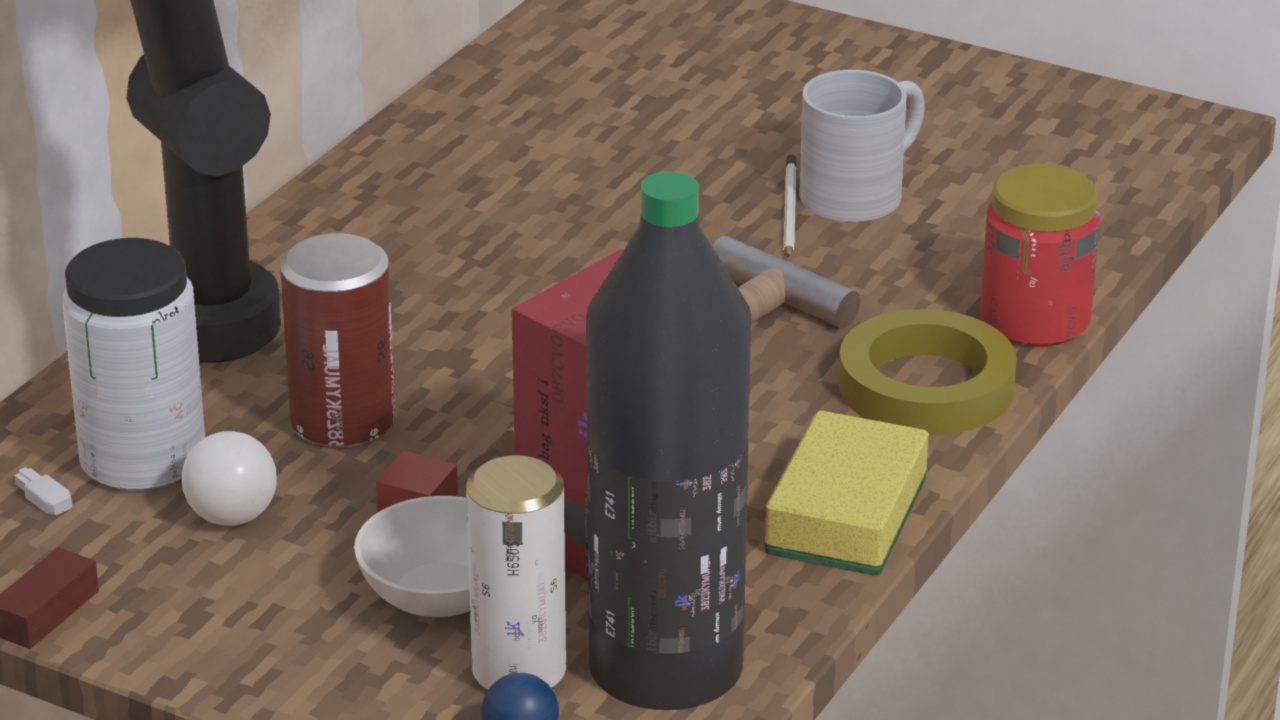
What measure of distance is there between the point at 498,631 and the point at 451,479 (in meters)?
0.180

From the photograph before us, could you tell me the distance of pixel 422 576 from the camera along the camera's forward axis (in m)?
1.947

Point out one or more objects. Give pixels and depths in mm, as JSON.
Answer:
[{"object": "can", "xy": [338, 340], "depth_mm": 2021}, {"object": "pencil", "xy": [790, 204], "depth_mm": 2316}]

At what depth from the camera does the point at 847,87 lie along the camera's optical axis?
7.646 ft

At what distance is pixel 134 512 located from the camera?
2.009 m

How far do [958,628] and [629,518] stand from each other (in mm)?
1089

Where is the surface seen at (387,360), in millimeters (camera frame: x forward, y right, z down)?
(2054, -157, 0)

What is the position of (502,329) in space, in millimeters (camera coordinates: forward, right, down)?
(2188, -91, -20)

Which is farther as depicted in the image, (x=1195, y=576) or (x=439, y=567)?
(x=1195, y=576)

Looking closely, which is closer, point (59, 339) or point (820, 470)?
point (820, 470)

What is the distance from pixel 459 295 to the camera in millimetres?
2224

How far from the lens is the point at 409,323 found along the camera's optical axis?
7.198ft

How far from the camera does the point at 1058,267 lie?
2132 mm

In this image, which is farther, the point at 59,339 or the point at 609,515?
the point at 59,339

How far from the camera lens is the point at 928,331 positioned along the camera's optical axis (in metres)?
2.152

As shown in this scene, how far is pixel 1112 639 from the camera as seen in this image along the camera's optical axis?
275.0 cm

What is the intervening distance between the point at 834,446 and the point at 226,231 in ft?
1.386

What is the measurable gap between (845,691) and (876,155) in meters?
0.775
